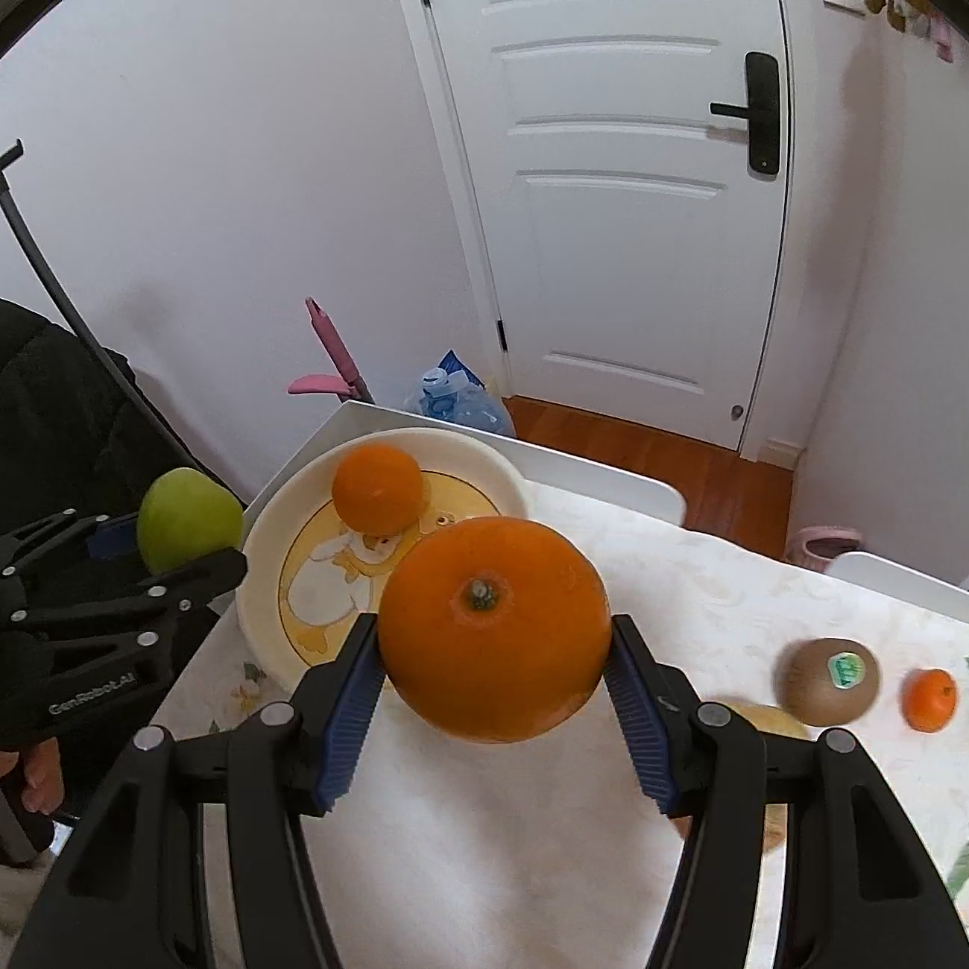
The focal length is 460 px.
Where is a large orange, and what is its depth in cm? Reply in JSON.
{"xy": [491, 613], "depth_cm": 9.4}
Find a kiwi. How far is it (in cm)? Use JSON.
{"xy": [827, 677], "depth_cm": 16.8}
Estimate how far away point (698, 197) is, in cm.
72.6
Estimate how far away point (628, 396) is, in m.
1.28
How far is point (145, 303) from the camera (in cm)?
48.5
